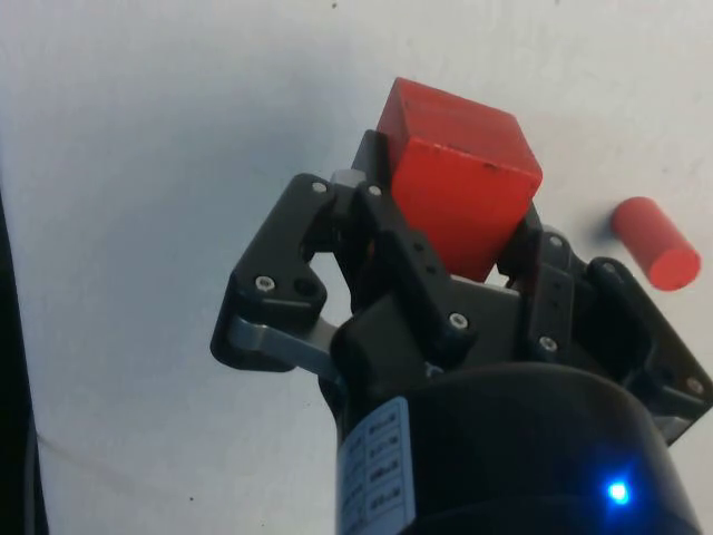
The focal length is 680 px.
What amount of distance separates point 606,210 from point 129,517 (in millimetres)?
457

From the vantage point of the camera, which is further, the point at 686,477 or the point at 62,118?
the point at 686,477

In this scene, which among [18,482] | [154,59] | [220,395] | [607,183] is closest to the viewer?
[154,59]

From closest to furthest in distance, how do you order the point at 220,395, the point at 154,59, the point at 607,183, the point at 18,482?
the point at 154,59
the point at 607,183
the point at 220,395
the point at 18,482

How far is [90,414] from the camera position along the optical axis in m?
0.516

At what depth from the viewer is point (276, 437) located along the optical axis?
532 millimetres

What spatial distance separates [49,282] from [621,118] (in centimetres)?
36.9

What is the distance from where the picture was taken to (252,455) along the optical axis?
543 mm

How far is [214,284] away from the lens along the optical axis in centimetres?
45.1

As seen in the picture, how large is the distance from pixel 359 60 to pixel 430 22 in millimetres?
42

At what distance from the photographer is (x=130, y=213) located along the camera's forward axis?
420 millimetres

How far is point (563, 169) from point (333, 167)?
13.6 centimetres

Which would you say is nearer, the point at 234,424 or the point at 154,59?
the point at 154,59

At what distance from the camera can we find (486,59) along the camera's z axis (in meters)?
0.367

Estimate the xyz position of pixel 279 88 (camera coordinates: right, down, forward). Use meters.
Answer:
(-0.044, -0.106, 0.376)

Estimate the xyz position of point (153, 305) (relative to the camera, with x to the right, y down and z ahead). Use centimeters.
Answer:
(-13.9, 1.8, 46.0)

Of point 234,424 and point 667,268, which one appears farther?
point 234,424

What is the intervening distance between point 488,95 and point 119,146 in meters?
0.213

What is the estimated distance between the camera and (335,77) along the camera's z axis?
373mm

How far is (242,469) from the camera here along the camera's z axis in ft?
1.811

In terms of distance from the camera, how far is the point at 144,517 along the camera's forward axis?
0.584 metres

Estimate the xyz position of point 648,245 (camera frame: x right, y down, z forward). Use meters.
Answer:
(0.162, -0.019, 0.381)
